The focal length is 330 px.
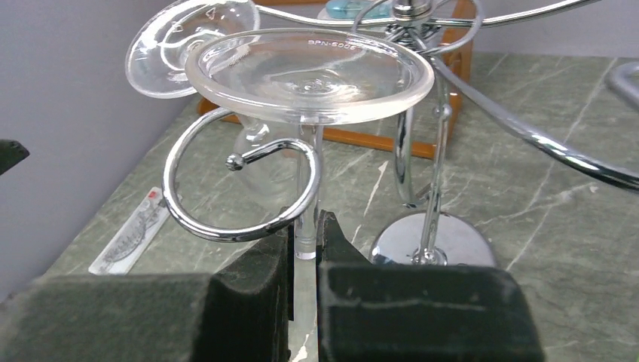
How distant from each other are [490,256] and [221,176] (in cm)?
44.1

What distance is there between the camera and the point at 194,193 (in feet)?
1.909

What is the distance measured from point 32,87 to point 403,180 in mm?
636

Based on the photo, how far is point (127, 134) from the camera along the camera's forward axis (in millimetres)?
667

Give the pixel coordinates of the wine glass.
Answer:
(309, 68)

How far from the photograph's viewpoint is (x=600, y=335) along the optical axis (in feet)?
1.029

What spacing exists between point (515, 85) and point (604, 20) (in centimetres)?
13.7

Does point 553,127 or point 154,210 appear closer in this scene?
point 553,127

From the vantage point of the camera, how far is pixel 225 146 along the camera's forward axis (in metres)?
0.629

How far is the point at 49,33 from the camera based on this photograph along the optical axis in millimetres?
529

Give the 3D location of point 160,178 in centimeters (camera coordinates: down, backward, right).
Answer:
(-0.2, -63.0, -32.0)

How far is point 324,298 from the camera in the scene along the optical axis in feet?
0.106

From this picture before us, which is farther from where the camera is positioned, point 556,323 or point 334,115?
point 556,323

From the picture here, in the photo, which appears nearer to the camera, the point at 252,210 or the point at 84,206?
the point at 252,210

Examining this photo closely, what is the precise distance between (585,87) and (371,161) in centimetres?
33.4

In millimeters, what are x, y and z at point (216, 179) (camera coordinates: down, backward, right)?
(1, -584, -194)

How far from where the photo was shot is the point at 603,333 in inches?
12.36

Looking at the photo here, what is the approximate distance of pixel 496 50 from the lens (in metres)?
0.571
